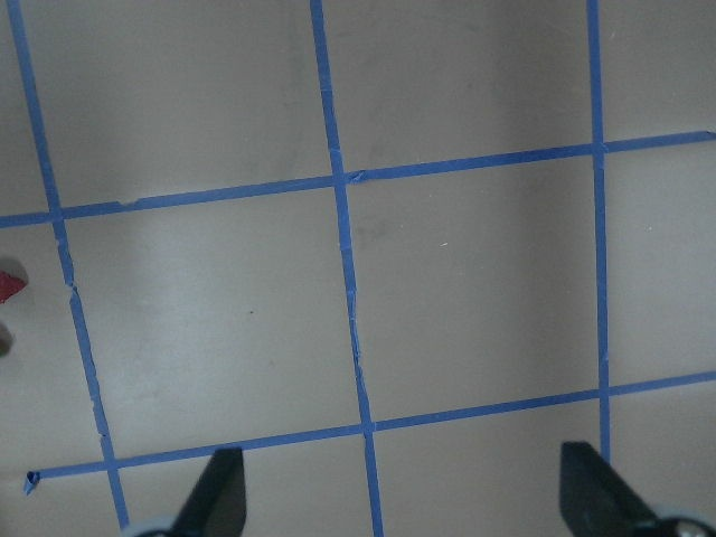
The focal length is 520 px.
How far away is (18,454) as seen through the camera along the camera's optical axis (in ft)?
1.569

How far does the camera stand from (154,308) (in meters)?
0.464

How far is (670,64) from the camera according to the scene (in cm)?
46.0

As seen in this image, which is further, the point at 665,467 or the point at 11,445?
the point at 665,467

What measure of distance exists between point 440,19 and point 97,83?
289 mm

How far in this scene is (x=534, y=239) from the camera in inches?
18.92

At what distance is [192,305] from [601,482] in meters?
0.403

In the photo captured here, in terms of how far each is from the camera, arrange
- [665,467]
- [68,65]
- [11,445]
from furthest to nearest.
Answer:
[665,467] → [11,445] → [68,65]

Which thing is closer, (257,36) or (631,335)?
(257,36)

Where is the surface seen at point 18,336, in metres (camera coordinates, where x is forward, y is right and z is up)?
(0.458, -0.302, -0.058)

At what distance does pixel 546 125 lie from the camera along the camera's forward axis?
462 mm

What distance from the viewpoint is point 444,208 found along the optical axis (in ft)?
1.538

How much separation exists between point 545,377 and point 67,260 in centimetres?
45.2

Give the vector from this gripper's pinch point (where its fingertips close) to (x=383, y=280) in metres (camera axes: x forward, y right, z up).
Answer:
(0.316, 0.009, 0.049)

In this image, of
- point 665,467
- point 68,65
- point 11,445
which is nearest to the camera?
point 68,65

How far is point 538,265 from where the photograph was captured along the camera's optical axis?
48.6 centimetres

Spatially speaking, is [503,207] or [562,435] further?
[562,435]

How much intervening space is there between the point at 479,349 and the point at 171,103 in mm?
352

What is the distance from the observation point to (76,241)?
0.447 meters

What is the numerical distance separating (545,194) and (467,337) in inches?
5.92

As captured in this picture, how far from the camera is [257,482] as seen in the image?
1.655 feet

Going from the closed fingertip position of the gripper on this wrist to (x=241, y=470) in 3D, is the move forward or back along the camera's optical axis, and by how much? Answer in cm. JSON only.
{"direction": "back", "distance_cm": 1.9}

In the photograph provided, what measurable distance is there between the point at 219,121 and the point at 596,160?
336 mm

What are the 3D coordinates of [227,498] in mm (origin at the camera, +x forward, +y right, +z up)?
(128, -33, -56)

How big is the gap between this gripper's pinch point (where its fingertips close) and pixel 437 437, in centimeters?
37.2

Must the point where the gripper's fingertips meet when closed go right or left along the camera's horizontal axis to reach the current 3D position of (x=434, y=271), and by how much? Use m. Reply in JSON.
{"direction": "right", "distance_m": 0.057}

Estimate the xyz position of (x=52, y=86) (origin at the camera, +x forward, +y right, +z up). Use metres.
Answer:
(0.423, -0.252, 0.150)
